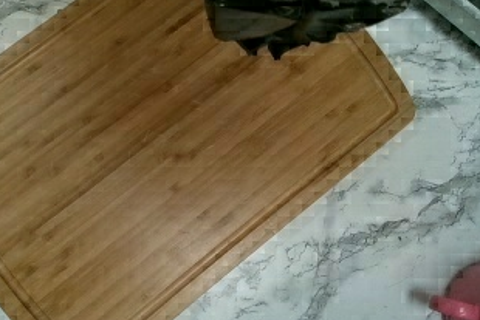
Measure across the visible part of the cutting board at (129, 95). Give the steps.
True size ~ 29.6 cm
Edge pixels: (65, 9), (248, 256)
Size in pixels = sqrt((248 - 65)**2 + (256 - 9)**2) = 307 px
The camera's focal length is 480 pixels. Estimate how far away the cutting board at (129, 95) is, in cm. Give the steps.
Depth = focal length * true size / size in pixels = 480 * 29.6 / 307 = 46.3 cm
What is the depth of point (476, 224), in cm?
43.9
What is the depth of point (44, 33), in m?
0.470
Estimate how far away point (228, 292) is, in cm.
42.7
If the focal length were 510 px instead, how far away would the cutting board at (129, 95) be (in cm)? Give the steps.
Depth = focal length * true size / size in pixels = 510 * 29.6 / 307 = 49.2 cm
